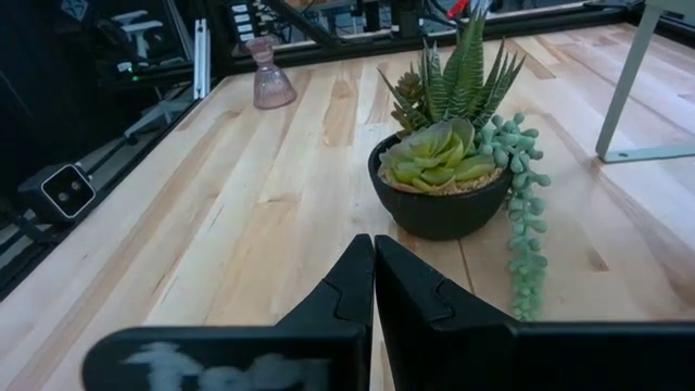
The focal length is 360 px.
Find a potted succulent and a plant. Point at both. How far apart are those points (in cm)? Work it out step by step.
Potted succulent: at (450, 167), depth ≈ 22.0 cm
Plant: at (426, 163), depth ≈ 22.0 cm
Offset across the image ≈ 1.5 cm
Depth offset = 22.0 − 22.0 = 0.0 cm
Total distance = √(offset across the image² + depth offset²) = √(1.5² + 0.0²) = 1.5 cm
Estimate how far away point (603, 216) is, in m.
0.259
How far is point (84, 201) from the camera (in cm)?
36.0
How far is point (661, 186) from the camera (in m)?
0.274
